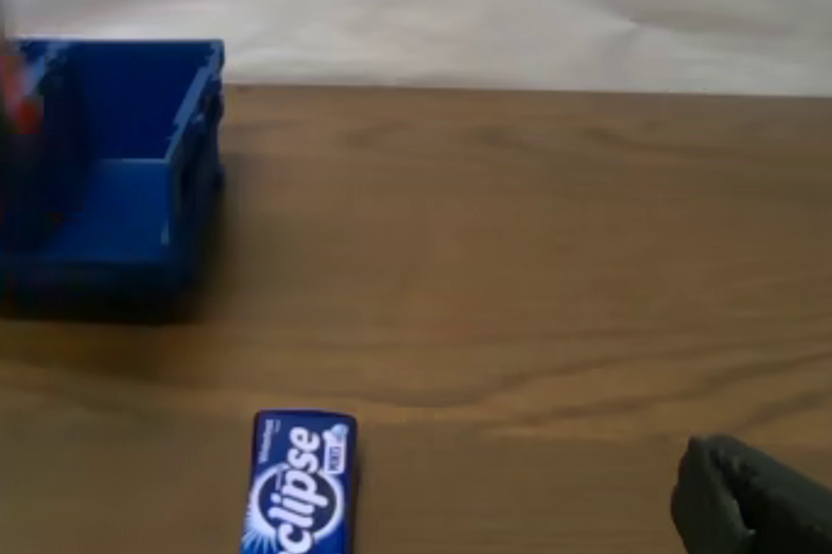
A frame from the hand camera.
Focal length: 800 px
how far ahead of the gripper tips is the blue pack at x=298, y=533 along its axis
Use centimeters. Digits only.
9.3
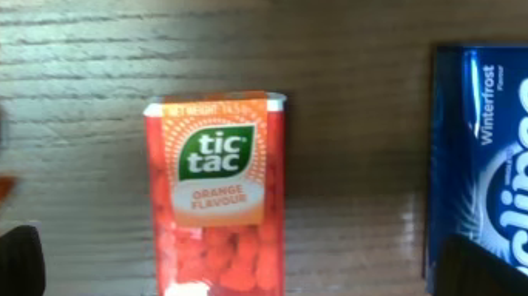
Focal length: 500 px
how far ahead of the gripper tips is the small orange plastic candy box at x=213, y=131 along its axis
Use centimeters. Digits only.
4.5
